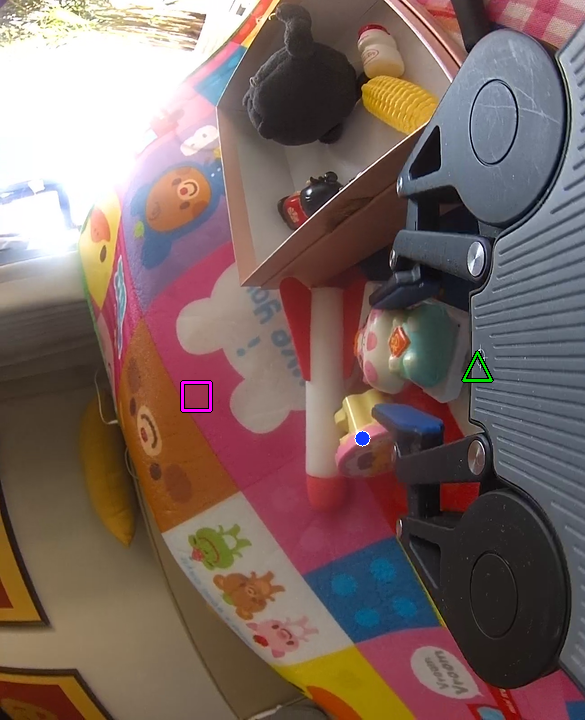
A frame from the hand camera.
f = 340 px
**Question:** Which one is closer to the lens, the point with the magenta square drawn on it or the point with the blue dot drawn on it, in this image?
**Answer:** The point with the blue dot drawn on it

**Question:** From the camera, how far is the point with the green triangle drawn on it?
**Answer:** Around 0.061 metres

